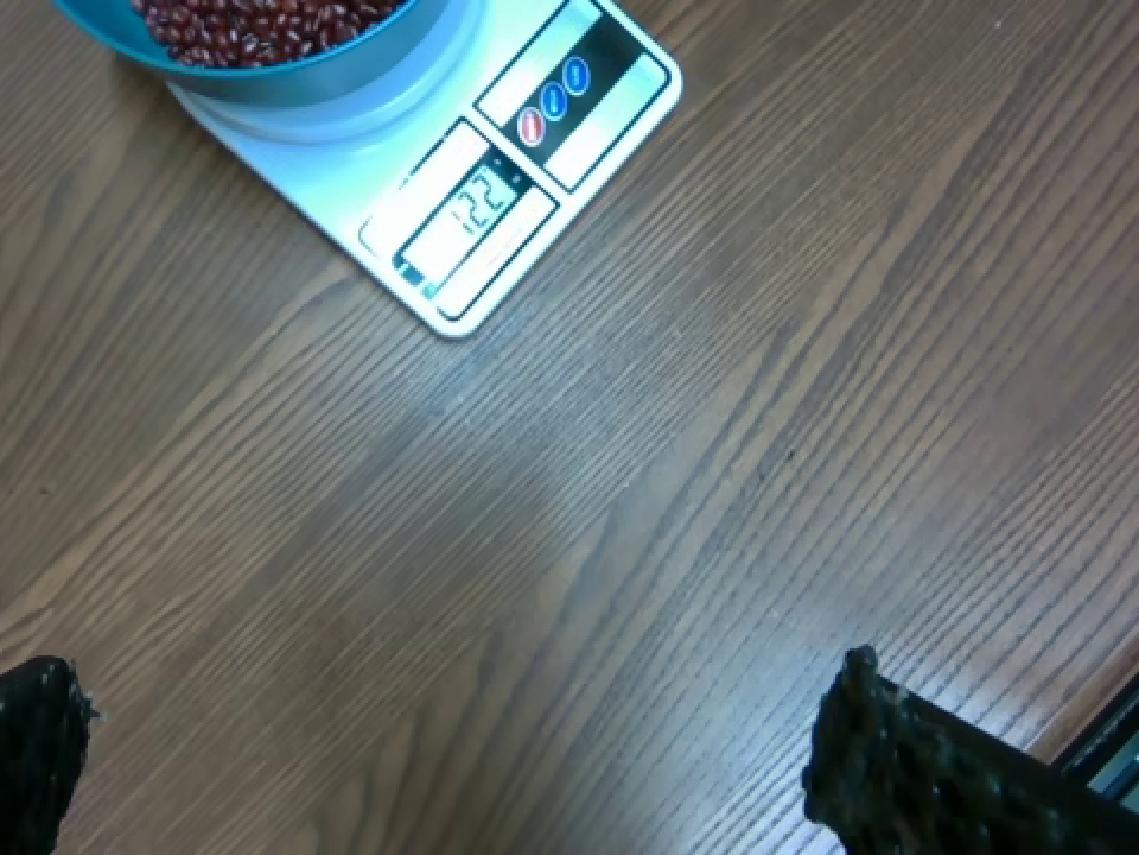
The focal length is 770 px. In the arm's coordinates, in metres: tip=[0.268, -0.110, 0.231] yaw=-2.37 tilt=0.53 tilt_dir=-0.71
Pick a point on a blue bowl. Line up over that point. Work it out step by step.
Blue bowl: pixel (307, 81)
Spot straight below the gripper: (486, 547)
Gap right in the image ~ -0.061 m
Gap up in the image ~ 0.163 m
Image right, in the arm's axes = (cos(yaw), sin(yaw)) = (cos(-2.37), sin(-2.37)) = (-0.717, -0.697)
Image up, in the arm's axes = (-sin(yaw), cos(yaw)) = (0.697, -0.717)
Move = gap right * image right + gap up * image up = -0.061 * (-0.717, -0.697) + 0.163 * (0.697, -0.717) = (0.157, -0.074) m
New position = tip + move = (0.268, -0.110) + (0.157, -0.074) = (0.425, -0.184) m
Distance to move = sqrt(0.157**2 + (-0.074)**2) = 0.174 m
Lined up already (within 0.02 m)? 0.174 >= 0.02, so no
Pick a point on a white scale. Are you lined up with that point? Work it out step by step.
White scale: pixel (444, 167)
Spot straight below the gripper: (486, 547)
Gap right in the image ~ -0.018 m
Gap up in the image ~ 0.157 m
Image right, in the arm's axes = (cos(yaw), sin(yaw)) = (cos(-2.37), sin(-2.37)) = (-0.717, -0.697)
Image up, in the arm's axes = (-sin(yaw), cos(yaw)) = (0.697, -0.717)
Move = gap right * image right + gap up * image up = -0.018 * (-0.717, -0.697) + 0.157 * (0.697, -0.717) = (0.122, -0.100) m
New position = tip + move = (0.268, -0.110) + (0.122, -0.100) = (0.390, -0.210) m
Distance to move = sqrt(0.122**2 + (-0.100)**2) = 0.158 m
Lined up (within 0.02 m)? 0.158 >= 0.02, so no
